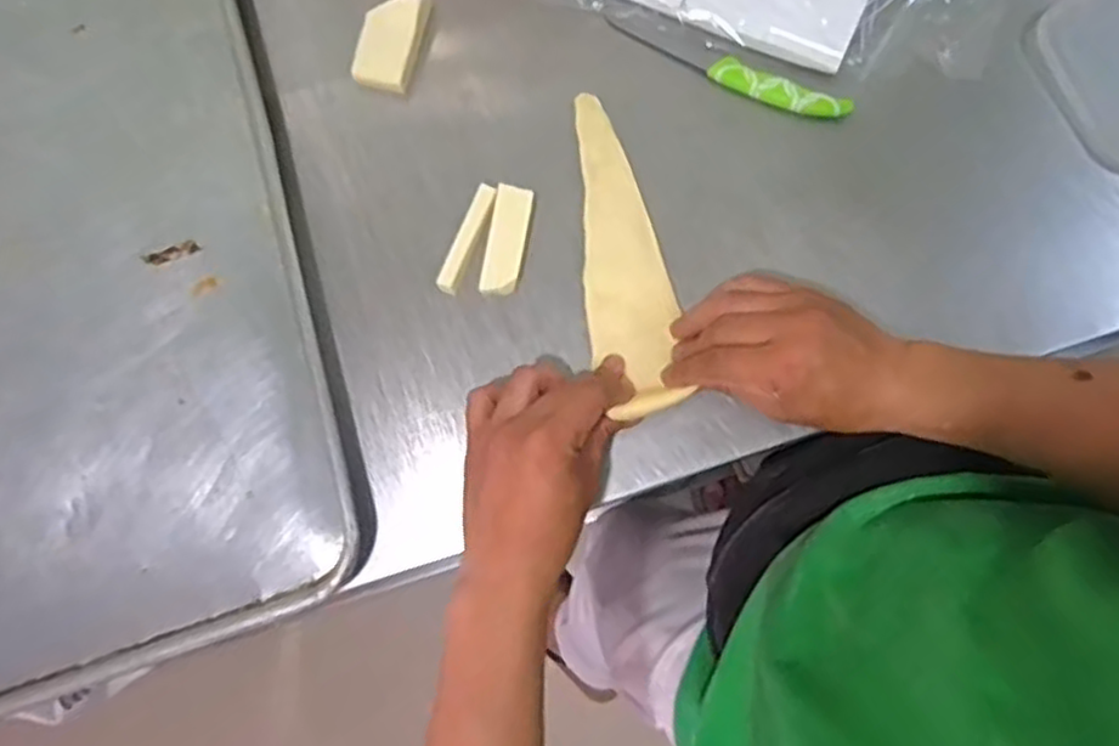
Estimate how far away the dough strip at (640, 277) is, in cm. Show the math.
Opposite edges: (587, 92), (644, 417)
Physical size across the view ≈ 22.4 cm
Apparent size = sqrt((644 - 587)^2 + (417 - 92)^2) = 330 px
Focal length ≈ 810 px
Distance = focal length * physical size / apparent size = 810 * 22.4 / 330 = 55.0 cm
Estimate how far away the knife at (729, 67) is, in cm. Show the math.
Opposite edges: (606, 21), (852, 112)
Physical size across the view ≈ 18.9 cm
Apparent size = sqrt((852 - 606)^2 + (112 - 21)^2) = 262 px
Distance = focal length * physical size / apparent size = 810 * 18.9 / 262 = 58.4 cm
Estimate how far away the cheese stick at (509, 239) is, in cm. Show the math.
Opposite edges: (517, 186), (494, 294)
Physical size across the view ≈ 7.6 cm
Apparent size = sqrt((517 - 494)^2 + (294 - 186)^2) = 110 px
Distance = focal length * physical size / apparent size = 810 * 7.6 / 110 = 56.0 cm
